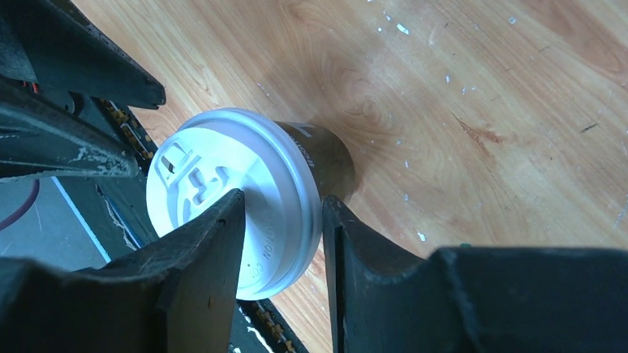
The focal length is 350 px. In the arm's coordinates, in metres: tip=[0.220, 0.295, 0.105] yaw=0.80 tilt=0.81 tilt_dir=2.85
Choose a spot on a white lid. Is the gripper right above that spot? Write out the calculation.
White lid: pixel (230, 150)
Where the gripper would land: (283, 198)
Gap right in the picture ≈ -0.017 m
Gap up in the picture ≈ 0.021 m
Picture right, in the arm's axes = (cos(yaw), sin(yaw)) = (cos(0.80), sin(0.80)) = (0.697, 0.717)
Picture up, in the arm's axes = (-sin(yaw), cos(yaw)) = (-0.717, 0.697)
Move = gap right * picture right + gap up * picture up = -0.017 * (0.697, 0.717) + 0.021 * (-0.717, 0.697) = (-0.027, 0.002) m
Goal = tip + move = (0.220, 0.295) + (-0.027, 0.002) = (0.193, 0.297) m
Distance to move = sqrt((-0.027)^2 + 0.002^2) = 0.027 m
Lined up (within 0.02 m)? 0.027 >= 0.02, so no
